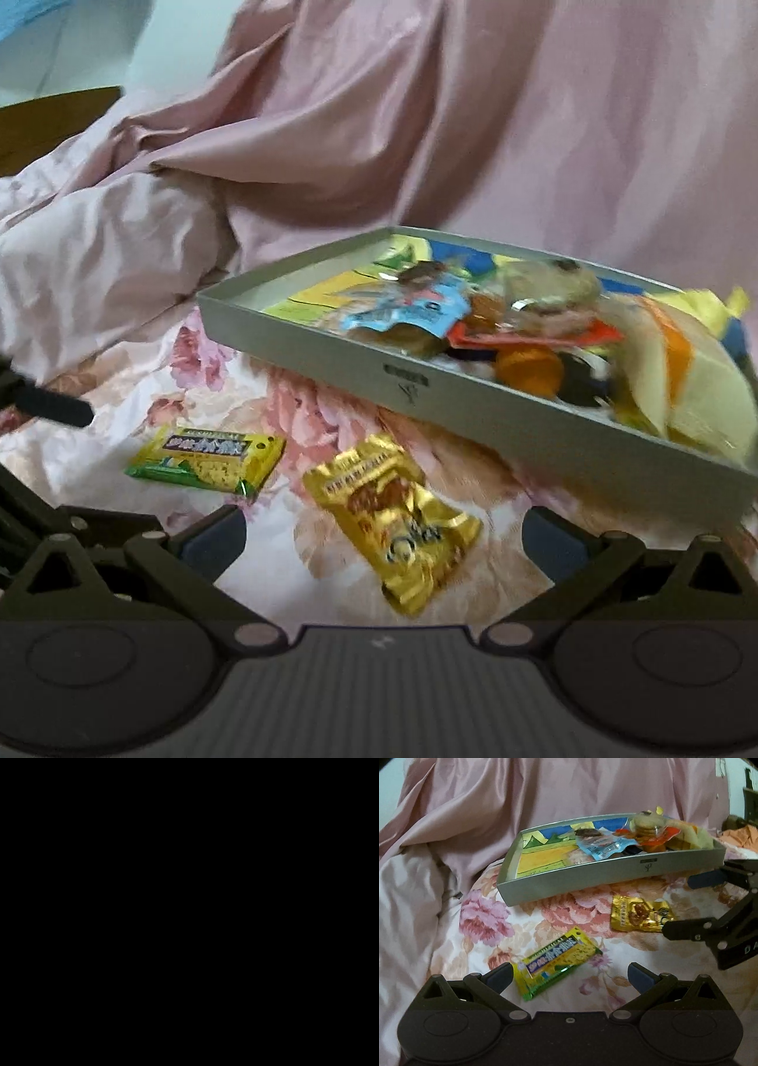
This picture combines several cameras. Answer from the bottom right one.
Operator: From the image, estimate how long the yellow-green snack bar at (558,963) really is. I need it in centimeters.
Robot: Approximately 10.6 centimetres
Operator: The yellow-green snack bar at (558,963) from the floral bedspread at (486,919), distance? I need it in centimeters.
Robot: Approximately 13.6 centimetres
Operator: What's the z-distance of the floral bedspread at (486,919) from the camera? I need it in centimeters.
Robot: Approximately 25.1 centimetres
